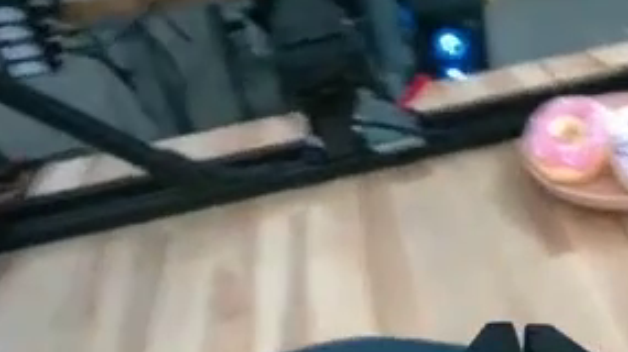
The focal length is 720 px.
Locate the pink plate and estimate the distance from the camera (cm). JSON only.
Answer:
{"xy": [620, 196], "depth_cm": 56.8}

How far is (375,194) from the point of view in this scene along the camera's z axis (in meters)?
0.71

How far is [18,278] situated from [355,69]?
374mm

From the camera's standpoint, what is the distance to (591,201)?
1.899 feet

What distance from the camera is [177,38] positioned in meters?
1.89

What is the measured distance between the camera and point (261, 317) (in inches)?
23.08

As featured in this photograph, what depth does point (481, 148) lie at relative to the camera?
737 mm

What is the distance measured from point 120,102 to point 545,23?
211.7cm

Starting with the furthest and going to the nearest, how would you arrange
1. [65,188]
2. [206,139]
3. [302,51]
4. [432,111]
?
[206,139]
[65,188]
[432,111]
[302,51]

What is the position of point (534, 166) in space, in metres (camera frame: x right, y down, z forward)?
(0.201, -0.010, 0.633)

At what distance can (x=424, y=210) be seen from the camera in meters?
0.66

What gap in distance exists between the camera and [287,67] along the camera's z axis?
0.68 metres

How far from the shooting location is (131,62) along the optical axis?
6.237 ft

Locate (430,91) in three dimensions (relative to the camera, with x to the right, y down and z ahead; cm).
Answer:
(14.2, -10.1, 86.1)

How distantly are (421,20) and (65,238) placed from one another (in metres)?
1.65

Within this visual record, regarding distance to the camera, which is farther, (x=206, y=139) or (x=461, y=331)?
(x=206, y=139)

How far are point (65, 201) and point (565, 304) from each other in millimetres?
540

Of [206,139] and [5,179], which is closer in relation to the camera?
[5,179]
